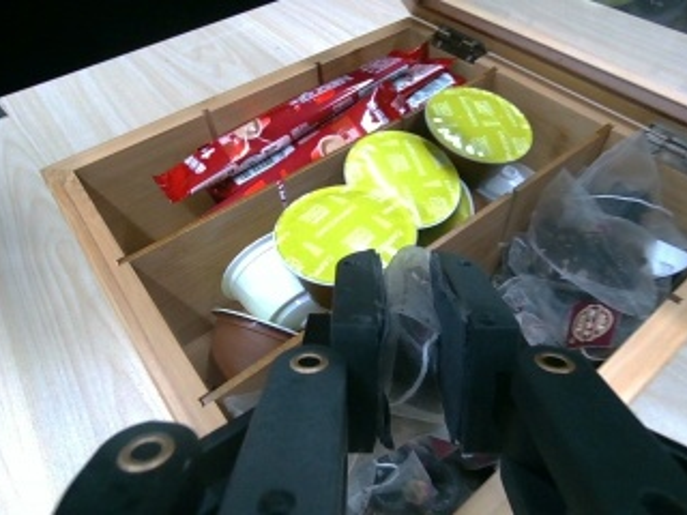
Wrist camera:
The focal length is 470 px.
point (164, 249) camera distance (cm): 18
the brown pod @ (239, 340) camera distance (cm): 17
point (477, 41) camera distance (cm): 26
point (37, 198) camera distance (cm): 32
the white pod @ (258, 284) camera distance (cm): 20
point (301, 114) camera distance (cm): 22
